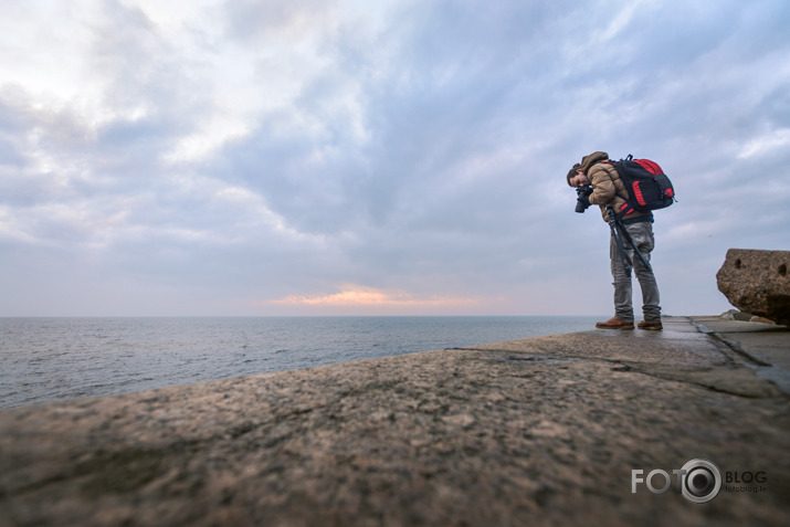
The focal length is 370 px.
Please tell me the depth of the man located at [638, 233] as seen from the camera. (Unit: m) 3.37 m
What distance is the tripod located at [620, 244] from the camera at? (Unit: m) 3.40 m
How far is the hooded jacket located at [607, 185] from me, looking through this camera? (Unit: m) 3.38 m
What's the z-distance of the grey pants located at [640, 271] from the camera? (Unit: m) 3.35 m
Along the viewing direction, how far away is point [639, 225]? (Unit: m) 3.36 m
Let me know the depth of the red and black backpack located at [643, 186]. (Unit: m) 3.29 m
